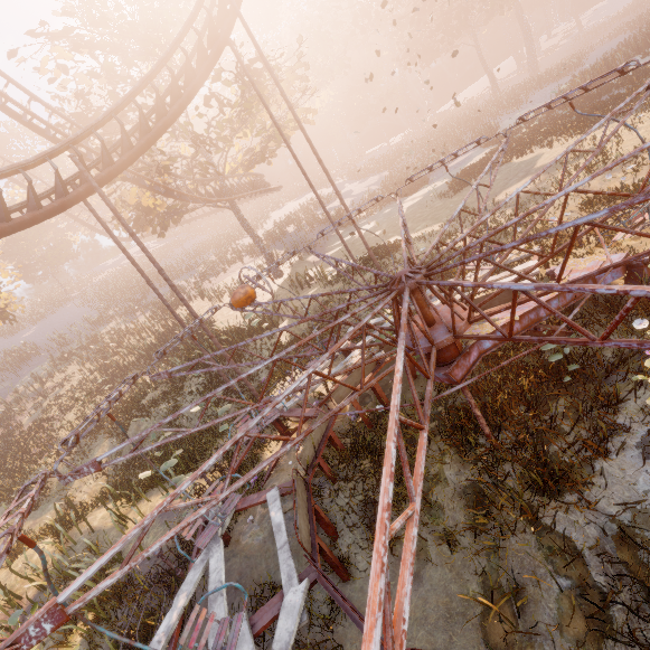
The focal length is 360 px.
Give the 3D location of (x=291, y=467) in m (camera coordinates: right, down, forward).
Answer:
(-0.84, 3.54, 8.90)

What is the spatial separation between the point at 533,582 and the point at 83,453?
18.8m

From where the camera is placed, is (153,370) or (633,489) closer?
(633,489)

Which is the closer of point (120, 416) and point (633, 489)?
point (633, 489)

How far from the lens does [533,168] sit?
17257 mm

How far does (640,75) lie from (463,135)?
23.5 m

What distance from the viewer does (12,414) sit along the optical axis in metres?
26.0

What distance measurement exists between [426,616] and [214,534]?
3.41 metres

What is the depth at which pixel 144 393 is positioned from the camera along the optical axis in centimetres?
1764

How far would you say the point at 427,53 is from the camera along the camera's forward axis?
4869 centimetres

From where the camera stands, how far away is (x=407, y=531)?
1.76m

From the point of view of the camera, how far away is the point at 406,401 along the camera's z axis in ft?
29.1

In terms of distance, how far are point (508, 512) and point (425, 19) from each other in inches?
2326

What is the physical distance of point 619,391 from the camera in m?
5.28

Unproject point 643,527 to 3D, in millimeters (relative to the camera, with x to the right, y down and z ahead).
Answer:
(3775, 2401, 4293)

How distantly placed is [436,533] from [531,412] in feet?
8.59

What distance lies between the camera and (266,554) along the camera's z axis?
23.0 feet

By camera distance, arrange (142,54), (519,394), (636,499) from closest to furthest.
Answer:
(636,499) → (519,394) → (142,54)

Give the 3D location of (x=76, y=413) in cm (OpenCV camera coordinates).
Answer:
(-1478, 526, 2106)

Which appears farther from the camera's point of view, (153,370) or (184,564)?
(153,370)

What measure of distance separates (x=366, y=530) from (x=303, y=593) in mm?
2050

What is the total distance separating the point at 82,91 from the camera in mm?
20696

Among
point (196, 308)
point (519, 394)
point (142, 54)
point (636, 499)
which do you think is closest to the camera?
point (636, 499)
